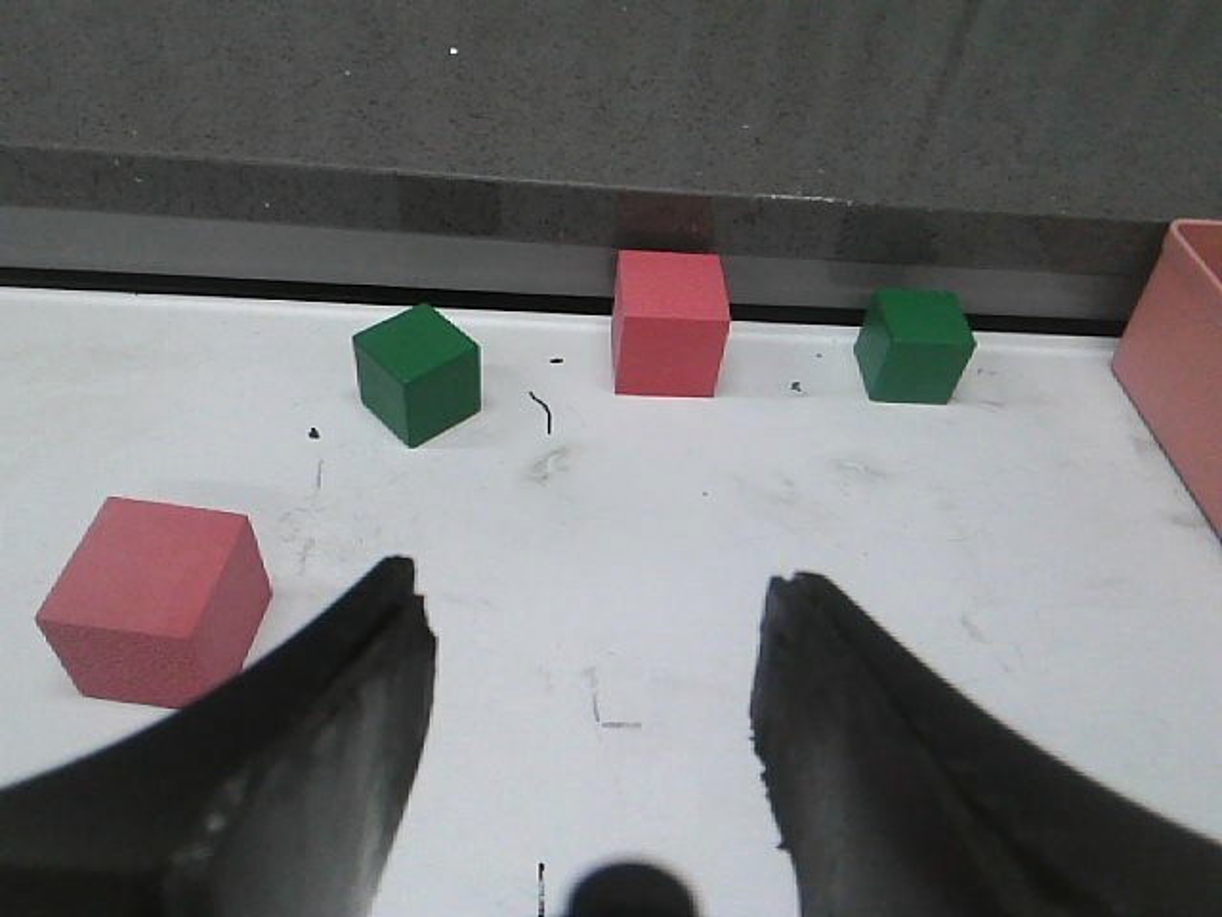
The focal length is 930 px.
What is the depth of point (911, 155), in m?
0.582
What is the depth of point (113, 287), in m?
0.571
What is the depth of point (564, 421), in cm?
52.7
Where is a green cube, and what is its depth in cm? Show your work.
Position in the image: (415, 373)
Opposite edges: (392, 318), (447, 429)
Span in the image = sqrt((447 - 392)**2 + (429 - 318)**2) = 124 px
Actual span ~ 6.6 cm
Depth = focal length * actual span / span in the image = 930 * 6.6 / 124 = 49.5 cm
